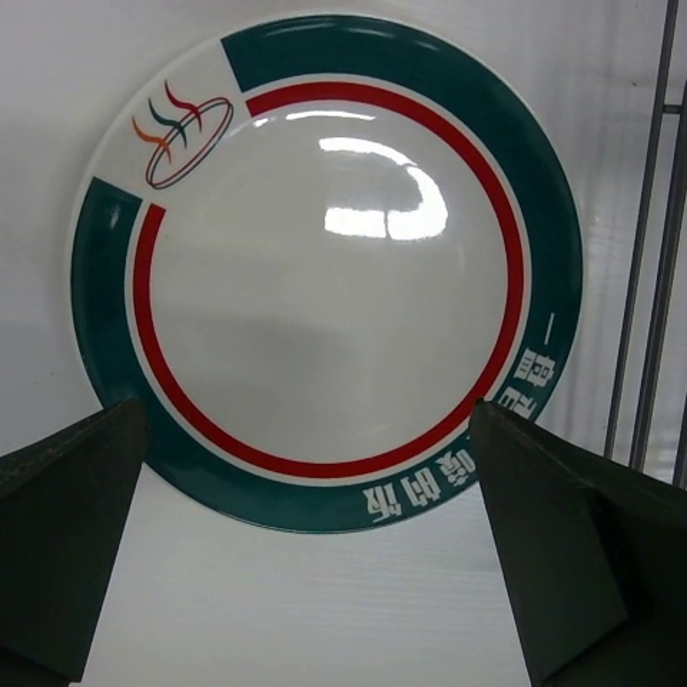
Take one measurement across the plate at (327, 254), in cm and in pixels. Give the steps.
Physical span: about 19.8 cm
Edge pixels: (70, 273), (581, 273)
Span in the image = 581 - 70 = 511 px
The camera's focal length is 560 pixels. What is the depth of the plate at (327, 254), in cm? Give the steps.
Depth = focal length * physical span / span in the image = 560 * 19.8 / 511 = 21.7 cm
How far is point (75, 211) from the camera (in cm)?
19.2
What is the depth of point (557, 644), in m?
0.097
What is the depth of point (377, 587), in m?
0.263
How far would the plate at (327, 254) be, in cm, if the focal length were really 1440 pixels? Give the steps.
Depth = focal length * physical span / span in the image = 1440 * 19.8 / 511 = 55.8 cm
